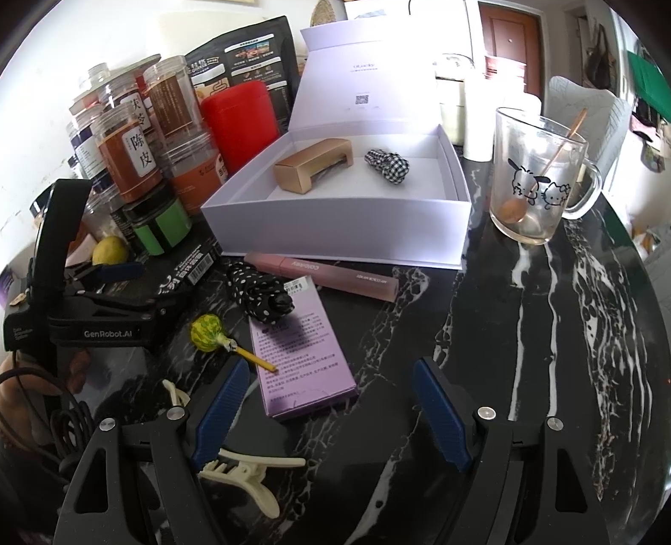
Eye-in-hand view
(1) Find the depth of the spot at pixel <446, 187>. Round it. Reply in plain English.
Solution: Looking through the camera, the spot at pixel <446, 187> is about 10 inches away.
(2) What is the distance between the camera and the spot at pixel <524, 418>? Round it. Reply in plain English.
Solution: From the viewpoint of this photo, the spot at pixel <524, 418> is 4 inches away.
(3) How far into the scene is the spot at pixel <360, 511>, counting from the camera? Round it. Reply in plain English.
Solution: From the lens, the spot at pixel <360, 511> is about 3 inches away.
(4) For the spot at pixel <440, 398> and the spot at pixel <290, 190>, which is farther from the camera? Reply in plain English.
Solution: Between the spot at pixel <440, 398> and the spot at pixel <290, 190>, the one lying at greater depth is the spot at pixel <290, 190>.
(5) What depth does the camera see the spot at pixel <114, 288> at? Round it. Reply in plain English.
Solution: Seen from the camera, the spot at pixel <114, 288> lies at a depth of 10 inches.
